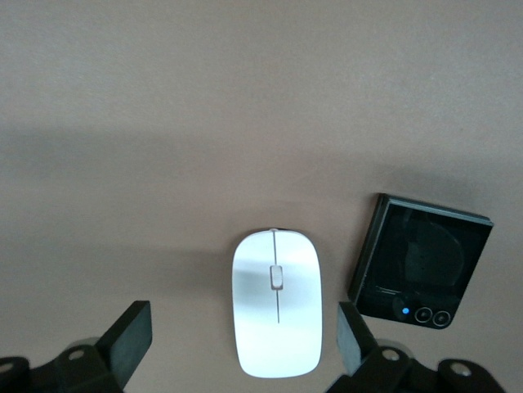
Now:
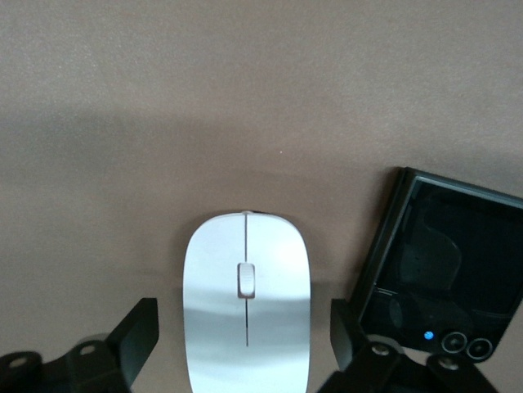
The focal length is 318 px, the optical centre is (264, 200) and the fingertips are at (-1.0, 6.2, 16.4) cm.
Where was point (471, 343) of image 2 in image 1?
[436, 315]
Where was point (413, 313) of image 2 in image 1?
[393, 296]
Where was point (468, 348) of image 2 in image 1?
[433, 318]
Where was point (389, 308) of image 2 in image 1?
[376, 293]
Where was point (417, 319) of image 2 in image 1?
[396, 300]
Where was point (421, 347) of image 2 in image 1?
[400, 319]
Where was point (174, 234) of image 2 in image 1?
[222, 246]
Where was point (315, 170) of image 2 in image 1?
[320, 198]
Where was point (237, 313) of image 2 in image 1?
[271, 300]
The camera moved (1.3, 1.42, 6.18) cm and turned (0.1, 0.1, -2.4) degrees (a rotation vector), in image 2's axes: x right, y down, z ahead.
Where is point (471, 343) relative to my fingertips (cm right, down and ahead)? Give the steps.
Match in image 1: (436, 315)
Lens distortion: small
With the camera's turn undone = (436, 315) rotated by (-0.1, -0.1, 2.4) degrees = (430, 323)
Shift in x = 430 - 471 = -41 px
Pixels from centre = 430 - 264 = 166 px
Depth = (focal length × move right - pixels from centre × move ahead) / shift = (318 × 1.3 - 166 × 6.18) / (-41) = (413.4 - 1025.88) / (-41) = -612.48 / (-41) = 14.9 cm
Right of the camera = (x - centre x) × depth / focal length = (471 - 264) × 14.9 / 318 = 9.7 cm
Down from the camera = (y - centre y) × depth / focal length = (343 - 200) × 14.9 / 318 = 6.7 cm
Offset = (right, down, depth) - fingertips = (9.7, 6.7, 14.9) - (-1.0, 6.2, 16.4) = (10.7, 0.5, -1.5) cm
Between the fingers? no
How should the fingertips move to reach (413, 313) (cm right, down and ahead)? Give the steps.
Match in image 1: (393, 296)
Lens distortion: small
With the camera's turn undone = (393, 296) rotated by (-0.1, -0.1, 2.4) degrees = (388, 302)
Shift in x = 388 - 413 = -25 px
Pixels from centre = 388 - 264 = 124 px
Depth = (focal length × move right - pixels from centre × move ahead) / shift = (318 × 1.3 - 124 × 6.18) / (-25) = (413.4 - 766.32) / (-25) = -352.92 / (-25) = 14.1 cm
Right of the camera = (x - centre x) × depth / focal length = (413 - 264) × 14.1 / 318 = 6.6 cm
Down from the camera = (y - centre y) × depth / focal length = (313 - 200) × 14.1 / 318 = 5.0 cm
Offset = (right, down, depth) - fingertips = (6.6, 5.0, 14.1) - (-1.0, 6.2, 16.4) = (7.6, -1.2, -2.3) cm
Between the fingers? no
